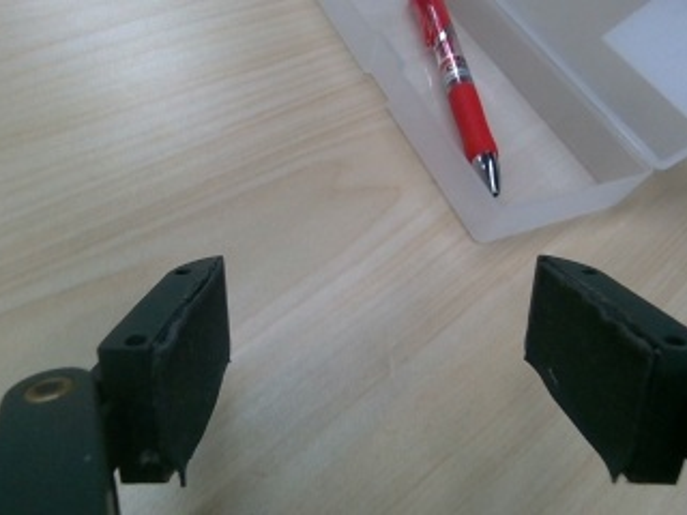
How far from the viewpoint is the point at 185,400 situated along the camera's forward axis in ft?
0.243

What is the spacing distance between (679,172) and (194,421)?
8.64 inches

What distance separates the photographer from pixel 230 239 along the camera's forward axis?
0.471 feet

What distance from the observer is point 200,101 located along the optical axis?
0.573ft

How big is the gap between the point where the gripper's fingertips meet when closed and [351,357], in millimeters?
28

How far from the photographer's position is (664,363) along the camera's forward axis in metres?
0.066

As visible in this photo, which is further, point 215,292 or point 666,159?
point 666,159

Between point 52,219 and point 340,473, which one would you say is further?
point 52,219

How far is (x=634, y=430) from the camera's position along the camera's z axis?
7.0 cm

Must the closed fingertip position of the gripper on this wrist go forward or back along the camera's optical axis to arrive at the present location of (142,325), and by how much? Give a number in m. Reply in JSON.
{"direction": "back", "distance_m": 0.043}

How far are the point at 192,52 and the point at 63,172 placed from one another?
3.06 inches

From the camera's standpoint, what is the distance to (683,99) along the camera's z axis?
0.172 m

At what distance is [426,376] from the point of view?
0.130 meters

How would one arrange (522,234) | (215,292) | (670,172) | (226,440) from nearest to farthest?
(215,292) < (226,440) < (522,234) < (670,172)

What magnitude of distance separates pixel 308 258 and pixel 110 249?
0.192 ft

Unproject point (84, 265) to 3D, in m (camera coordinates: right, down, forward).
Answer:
(-0.074, 0.002, 0.130)

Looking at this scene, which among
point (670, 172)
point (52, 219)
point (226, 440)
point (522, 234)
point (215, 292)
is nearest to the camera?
point (215, 292)

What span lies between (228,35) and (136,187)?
0.093 meters

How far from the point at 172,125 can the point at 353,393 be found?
0.114 m

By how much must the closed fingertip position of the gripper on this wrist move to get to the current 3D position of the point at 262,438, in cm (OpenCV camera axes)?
(-2.7, 3.8, 0.1)

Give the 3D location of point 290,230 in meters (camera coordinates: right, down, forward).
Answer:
(-0.017, -0.009, 0.149)

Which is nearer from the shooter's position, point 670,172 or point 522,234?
point 522,234

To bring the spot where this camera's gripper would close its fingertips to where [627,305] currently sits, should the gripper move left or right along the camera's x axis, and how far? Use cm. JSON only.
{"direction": "right", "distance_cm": 3.9}

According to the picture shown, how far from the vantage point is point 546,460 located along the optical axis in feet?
0.405

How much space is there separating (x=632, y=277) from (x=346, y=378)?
11.0 cm

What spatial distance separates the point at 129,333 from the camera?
0.067m

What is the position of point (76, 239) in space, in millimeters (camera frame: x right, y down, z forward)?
(-79, -5, 134)
